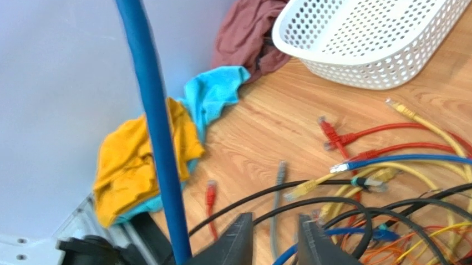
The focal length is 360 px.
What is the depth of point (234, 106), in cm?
64.1
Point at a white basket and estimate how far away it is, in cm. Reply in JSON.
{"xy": [362, 32], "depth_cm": 56.0}
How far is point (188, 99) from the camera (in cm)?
66.2
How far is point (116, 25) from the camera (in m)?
0.619
